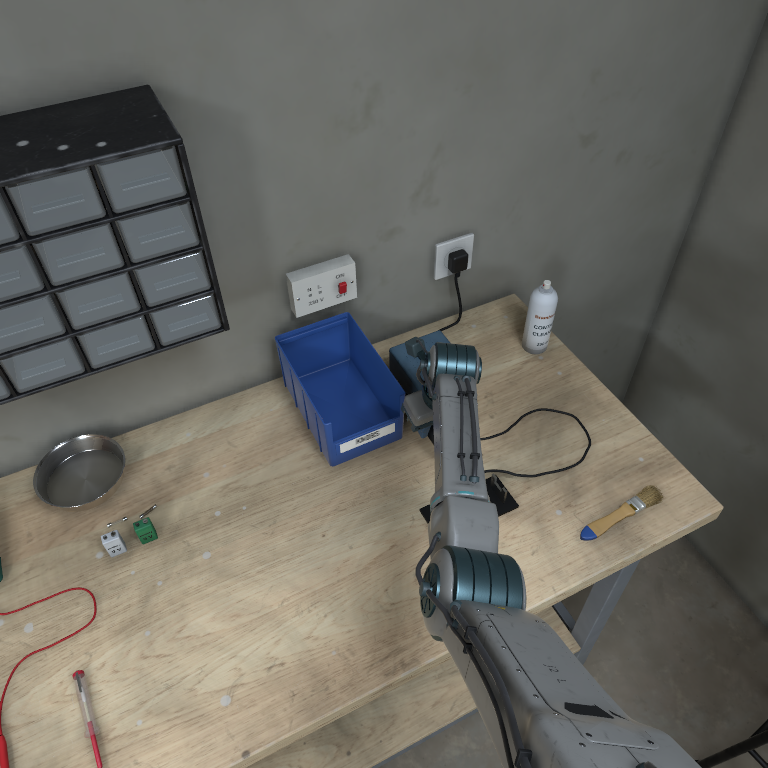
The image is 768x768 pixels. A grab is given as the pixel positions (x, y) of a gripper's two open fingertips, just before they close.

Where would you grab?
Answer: [[134, 539], [159, 527]]

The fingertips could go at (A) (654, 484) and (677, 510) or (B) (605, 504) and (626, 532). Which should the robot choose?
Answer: B

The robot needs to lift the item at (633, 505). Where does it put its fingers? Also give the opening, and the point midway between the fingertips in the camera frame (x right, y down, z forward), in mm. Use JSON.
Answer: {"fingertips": [[612, 505], [629, 525]], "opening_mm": 42, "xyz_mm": [389, 216, 1119]}

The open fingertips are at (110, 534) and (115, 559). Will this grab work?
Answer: Yes

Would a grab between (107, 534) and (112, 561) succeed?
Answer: Yes

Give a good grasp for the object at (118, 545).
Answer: [[99, 562], [127, 528]]

